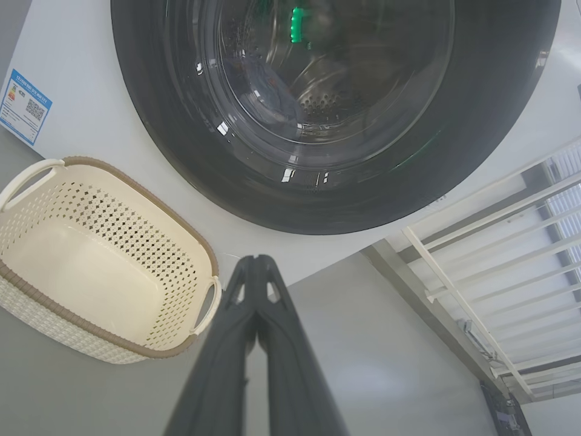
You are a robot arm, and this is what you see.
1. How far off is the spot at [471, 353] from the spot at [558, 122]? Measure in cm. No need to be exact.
174 cm
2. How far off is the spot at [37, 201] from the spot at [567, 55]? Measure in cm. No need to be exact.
66 cm
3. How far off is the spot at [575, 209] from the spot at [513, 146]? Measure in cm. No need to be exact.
124 cm
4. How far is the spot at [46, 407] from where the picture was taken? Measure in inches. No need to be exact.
13 in
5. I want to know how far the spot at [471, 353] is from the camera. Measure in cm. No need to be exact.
171 cm
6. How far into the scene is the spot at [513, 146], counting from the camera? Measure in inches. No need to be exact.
15 in
